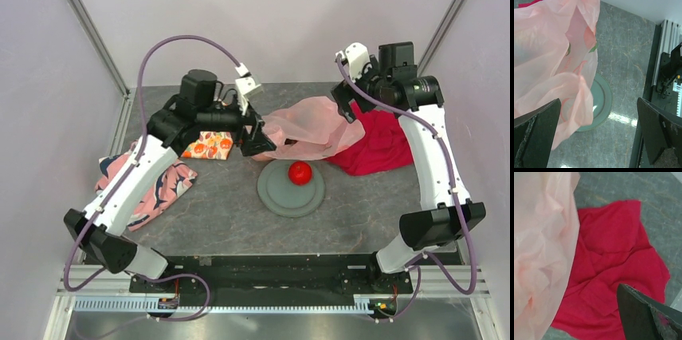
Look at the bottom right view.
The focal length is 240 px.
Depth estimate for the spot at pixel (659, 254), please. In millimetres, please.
562 millimetres from the camera.
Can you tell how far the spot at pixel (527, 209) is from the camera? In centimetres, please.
It's 31.0 centimetres away.
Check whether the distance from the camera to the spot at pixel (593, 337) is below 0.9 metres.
Yep.
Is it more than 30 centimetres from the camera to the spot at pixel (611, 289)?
Yep.
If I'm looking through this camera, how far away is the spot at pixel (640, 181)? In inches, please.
Roughly 21.2 inches.
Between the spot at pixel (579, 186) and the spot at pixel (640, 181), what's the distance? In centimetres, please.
Estimated: 14.2 centimetres.
